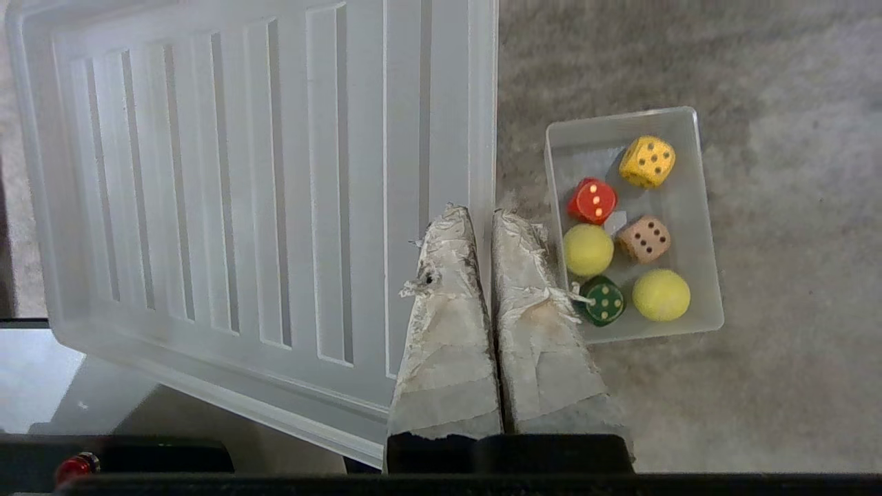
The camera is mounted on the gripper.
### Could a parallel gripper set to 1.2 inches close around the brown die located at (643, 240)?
no

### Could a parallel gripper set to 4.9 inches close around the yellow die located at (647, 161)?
yes

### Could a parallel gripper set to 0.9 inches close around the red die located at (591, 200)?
no

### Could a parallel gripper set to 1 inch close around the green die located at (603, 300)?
no

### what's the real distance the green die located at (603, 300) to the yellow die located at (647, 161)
around 18.1 centimeters

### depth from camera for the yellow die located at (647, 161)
around 55.0 centimeters

